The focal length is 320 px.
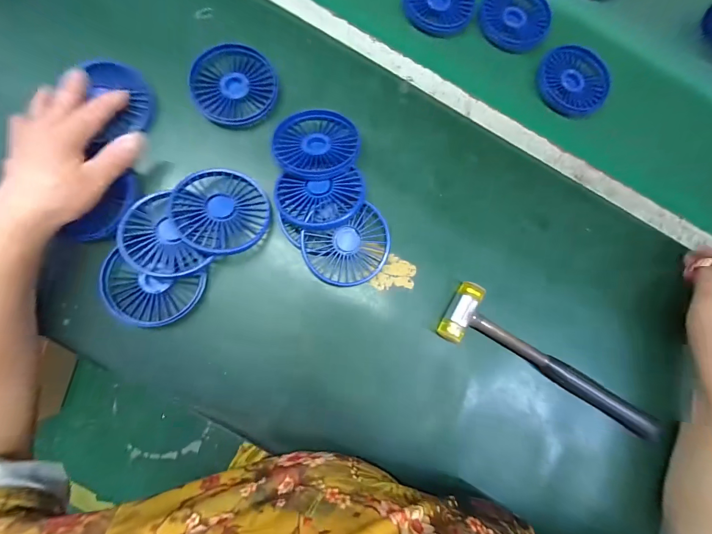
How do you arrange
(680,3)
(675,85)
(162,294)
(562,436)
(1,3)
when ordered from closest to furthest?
(162,294) → (562,436) → (1,3) → (680,3) → (675,85)

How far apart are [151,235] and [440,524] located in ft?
1.108

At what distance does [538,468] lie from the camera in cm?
32.7

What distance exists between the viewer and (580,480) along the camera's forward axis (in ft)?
1.080

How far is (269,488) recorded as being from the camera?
0.234 metres

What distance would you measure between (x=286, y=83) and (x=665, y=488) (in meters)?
0.571

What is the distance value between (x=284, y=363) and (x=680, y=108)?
0.769 meters

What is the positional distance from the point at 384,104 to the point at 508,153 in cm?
15.0

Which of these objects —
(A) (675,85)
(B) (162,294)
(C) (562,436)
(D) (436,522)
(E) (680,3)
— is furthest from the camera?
(A) (675,85)

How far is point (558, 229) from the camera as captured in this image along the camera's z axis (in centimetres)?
35.6

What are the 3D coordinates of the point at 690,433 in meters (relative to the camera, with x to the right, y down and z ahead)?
(0.325, 0.162, 0.312)

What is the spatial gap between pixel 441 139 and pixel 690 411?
36.7 centimetres

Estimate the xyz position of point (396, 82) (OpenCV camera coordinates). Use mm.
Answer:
(45, -206, 357)

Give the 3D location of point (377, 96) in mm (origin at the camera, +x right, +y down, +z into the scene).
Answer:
(24, -189, 354)

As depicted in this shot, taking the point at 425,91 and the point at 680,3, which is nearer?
the point at 425,91

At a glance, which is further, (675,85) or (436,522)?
(675,85)

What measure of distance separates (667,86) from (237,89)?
2.248 ft

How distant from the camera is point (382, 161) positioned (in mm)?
346

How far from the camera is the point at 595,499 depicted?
0.328 metres

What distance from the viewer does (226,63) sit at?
33.7 centimetres

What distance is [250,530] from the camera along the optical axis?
0.649 feet

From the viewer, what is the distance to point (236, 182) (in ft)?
1.038

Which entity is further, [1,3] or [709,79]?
[709,79]
